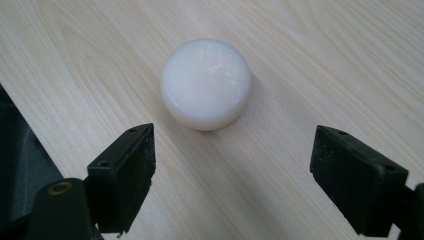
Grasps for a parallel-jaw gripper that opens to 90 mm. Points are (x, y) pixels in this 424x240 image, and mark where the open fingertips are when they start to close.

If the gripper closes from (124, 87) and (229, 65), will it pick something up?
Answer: No

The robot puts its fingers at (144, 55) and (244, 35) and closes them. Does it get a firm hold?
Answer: No

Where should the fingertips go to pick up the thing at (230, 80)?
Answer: [[151, 94], [258, 90]]

